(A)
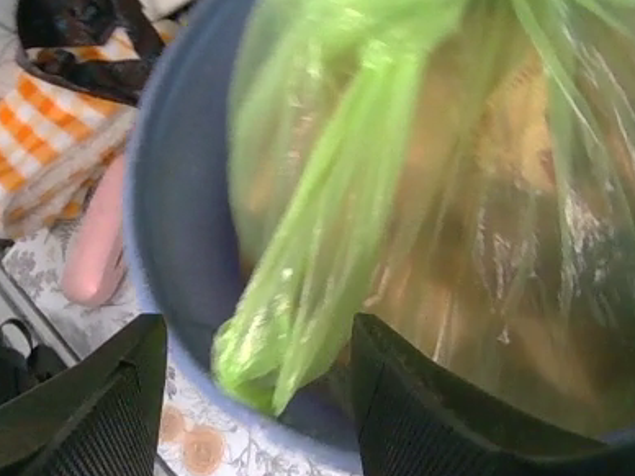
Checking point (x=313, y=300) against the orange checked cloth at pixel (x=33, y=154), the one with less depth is point (x=313, y=300).
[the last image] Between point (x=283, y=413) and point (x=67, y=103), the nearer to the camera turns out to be point (x=283, y=413).
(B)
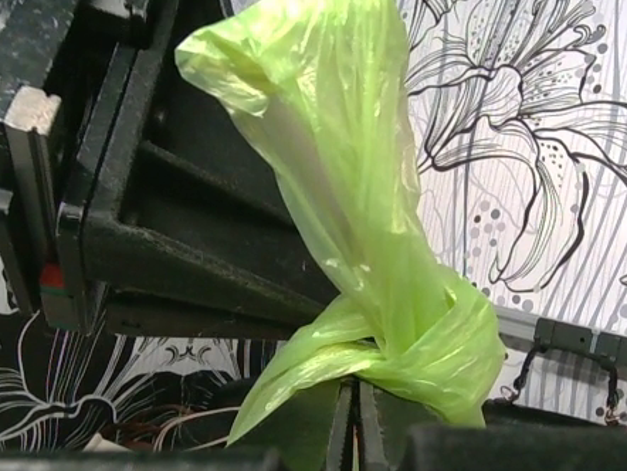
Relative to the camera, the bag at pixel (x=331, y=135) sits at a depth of 11.4 cm.
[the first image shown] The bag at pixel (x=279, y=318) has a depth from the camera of 16.5 cm.
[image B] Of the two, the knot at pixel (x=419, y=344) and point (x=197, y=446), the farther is point (x=197, y=446).
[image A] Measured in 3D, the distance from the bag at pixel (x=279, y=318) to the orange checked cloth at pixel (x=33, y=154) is 53.8 cm.
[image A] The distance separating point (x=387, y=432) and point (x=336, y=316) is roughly 6.4 cm.
